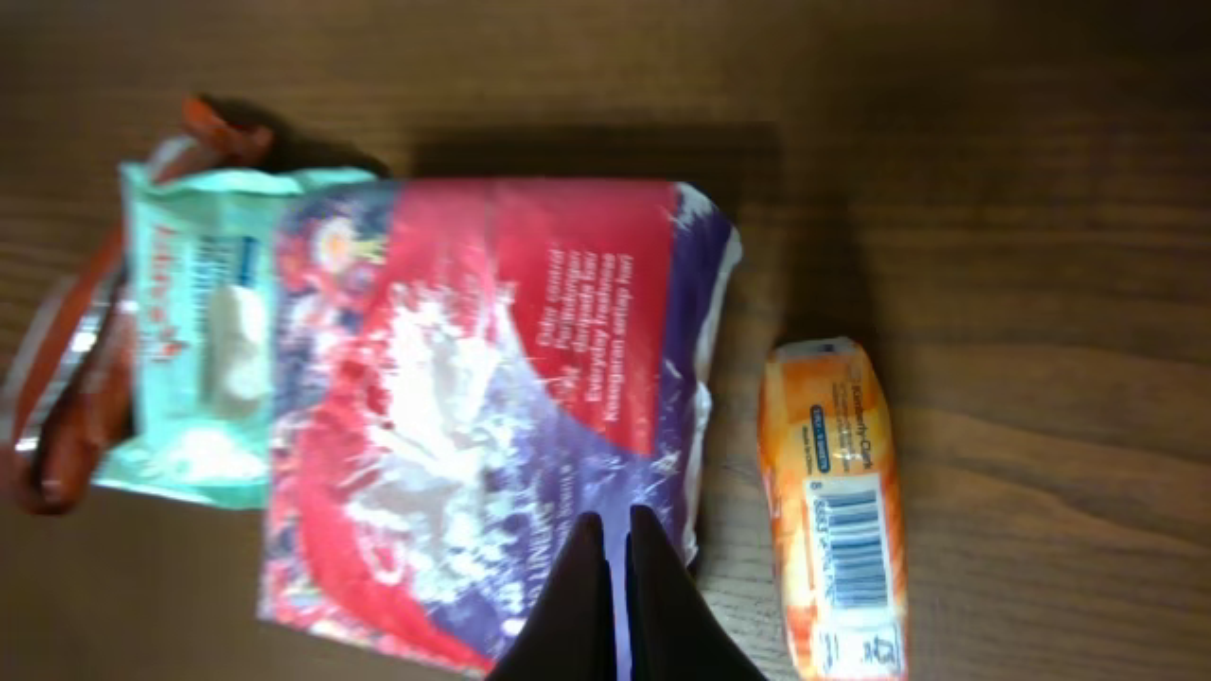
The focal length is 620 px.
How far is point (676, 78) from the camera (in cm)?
19.2
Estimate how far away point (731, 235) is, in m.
0.149
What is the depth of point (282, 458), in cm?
16.9
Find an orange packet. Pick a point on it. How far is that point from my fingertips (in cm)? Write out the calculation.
Where the fingertips would meet: at (598, 563), depth: about 9.5 cm
Orange packet: at (825, 424), depth: about 13.1 cm
Forward = object depth - fingertip depth = 13.1 - 9.5 = 3.6 cm
Right of the fingertips: about 4.9 cm
Down from the fingertips: about -1.6 cm
Distance = sqrt(forward^2 + right^2 + down^2) = sqrt(3.6^2 + 4.9^2 + (-1.6)^2) = 6.3 cm
